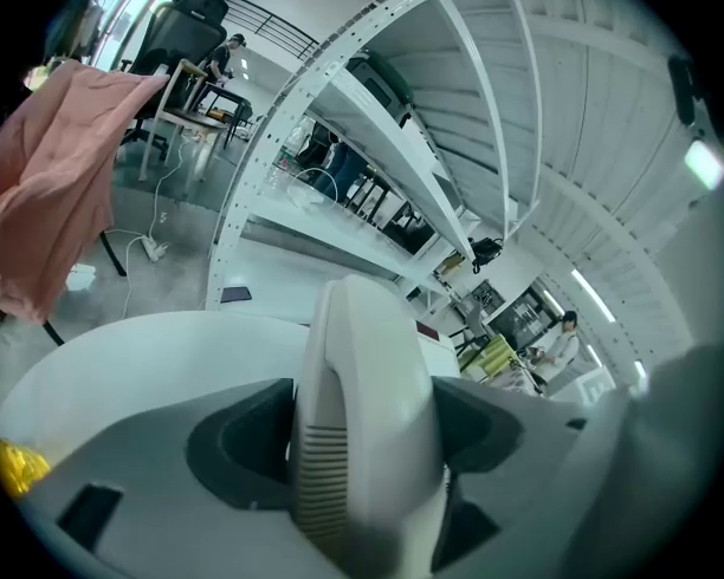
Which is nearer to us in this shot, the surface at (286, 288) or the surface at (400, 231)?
surface at (286, 288)

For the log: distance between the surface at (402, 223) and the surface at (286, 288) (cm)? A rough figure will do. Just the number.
231

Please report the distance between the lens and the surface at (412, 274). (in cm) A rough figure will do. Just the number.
111

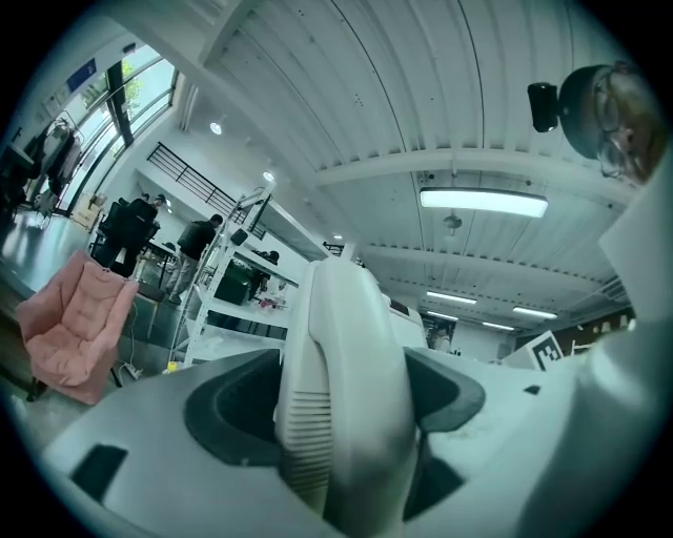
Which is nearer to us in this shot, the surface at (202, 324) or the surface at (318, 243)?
surface at (202, 324)

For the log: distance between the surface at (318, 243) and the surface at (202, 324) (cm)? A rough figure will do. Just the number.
121

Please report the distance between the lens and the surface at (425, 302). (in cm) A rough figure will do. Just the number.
542

